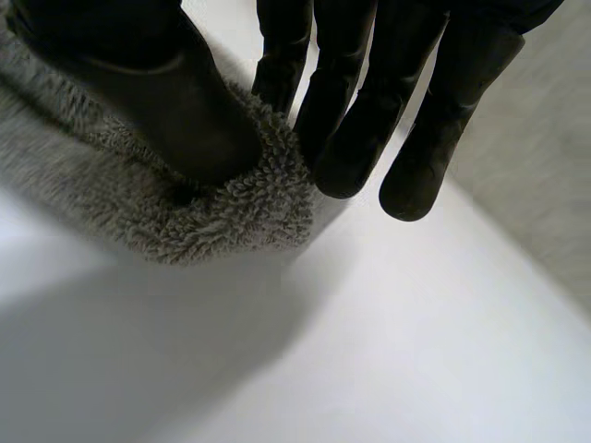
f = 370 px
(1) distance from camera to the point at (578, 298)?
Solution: Maybe 0.561 meters.
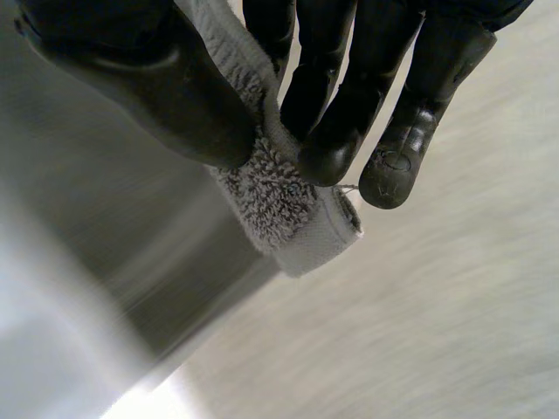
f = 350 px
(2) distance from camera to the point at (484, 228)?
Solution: Maybe 0.564 meters.
